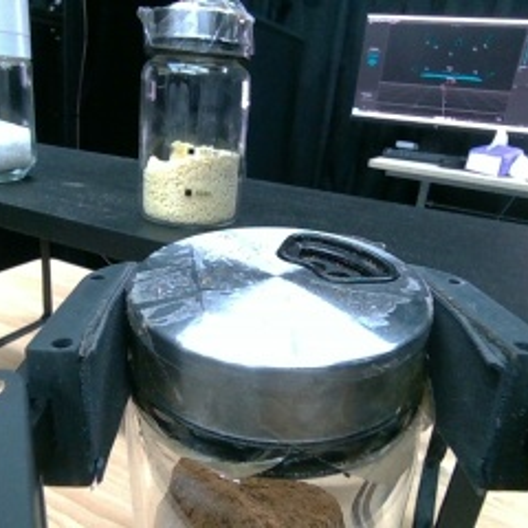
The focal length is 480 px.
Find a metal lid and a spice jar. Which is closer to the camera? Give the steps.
Metal lid: pixel (201, 27), depth: about 22.6 cm
Spice jar: pixel (282, 313), depth: about 7.6 cm
Comparison: 7.6 < 22.6
Closer to the camera: spice jar
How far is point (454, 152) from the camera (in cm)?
176.6
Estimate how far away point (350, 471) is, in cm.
7.1
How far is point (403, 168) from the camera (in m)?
1.435
